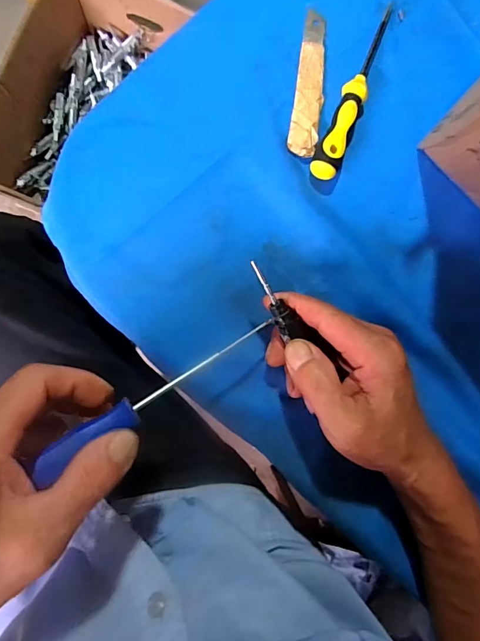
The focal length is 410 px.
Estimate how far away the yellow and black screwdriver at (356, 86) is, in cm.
32.4
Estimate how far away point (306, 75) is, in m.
0.322
